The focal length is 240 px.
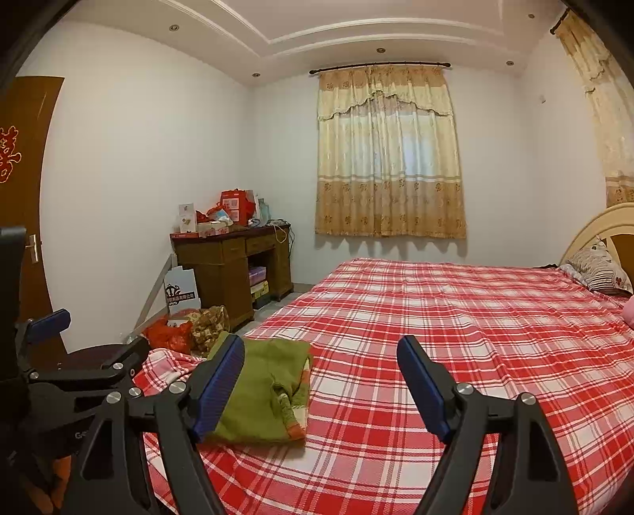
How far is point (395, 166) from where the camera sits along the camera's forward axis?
2237 millimetres

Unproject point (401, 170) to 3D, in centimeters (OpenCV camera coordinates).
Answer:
(82.8, -102.3, 222.0)

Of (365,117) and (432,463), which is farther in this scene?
(365,117)

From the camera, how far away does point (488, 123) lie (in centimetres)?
172.7

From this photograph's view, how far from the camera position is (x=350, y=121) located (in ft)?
7.513

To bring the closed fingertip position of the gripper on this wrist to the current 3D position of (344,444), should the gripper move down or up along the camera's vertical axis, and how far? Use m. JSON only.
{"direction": "down", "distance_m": 0.199}

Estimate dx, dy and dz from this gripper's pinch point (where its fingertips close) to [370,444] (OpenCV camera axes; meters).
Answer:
(0.069, 0.198, 0.140)

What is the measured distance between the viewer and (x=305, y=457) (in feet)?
0.837

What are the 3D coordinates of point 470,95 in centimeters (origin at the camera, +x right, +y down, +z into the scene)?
(163.4, -189.9, 173.0)

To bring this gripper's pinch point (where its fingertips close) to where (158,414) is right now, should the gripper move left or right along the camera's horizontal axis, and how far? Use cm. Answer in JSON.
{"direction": "left", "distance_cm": 5.5}

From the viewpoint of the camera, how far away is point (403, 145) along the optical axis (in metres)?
2.159

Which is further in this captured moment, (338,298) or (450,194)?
(450,194)

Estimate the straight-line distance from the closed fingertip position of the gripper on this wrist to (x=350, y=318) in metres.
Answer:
0.563

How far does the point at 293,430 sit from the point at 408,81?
9.944ft

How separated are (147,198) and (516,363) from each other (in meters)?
2.358

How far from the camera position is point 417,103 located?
1.984m

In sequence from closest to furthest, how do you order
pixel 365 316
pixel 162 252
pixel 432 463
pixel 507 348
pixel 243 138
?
pixel 432 463 < pixel 507 348 < pixel 365 316 < pixel 162 252 < pixel 243 138

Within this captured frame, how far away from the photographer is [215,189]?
7.850 feet

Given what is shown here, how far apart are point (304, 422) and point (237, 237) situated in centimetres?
184.8

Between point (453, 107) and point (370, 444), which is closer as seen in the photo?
point (370, 444)

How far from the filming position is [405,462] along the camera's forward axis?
0.752 feet

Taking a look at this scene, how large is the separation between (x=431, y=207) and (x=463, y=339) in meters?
1.999

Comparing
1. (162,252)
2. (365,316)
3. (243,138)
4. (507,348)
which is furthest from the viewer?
(243,138)

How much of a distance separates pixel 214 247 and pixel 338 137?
1737 millimetres

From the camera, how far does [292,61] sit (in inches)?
83.98

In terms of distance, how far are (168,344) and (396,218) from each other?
229.1 centimetres

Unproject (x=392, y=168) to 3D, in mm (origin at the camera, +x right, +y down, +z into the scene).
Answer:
(742, -1042, 2255)
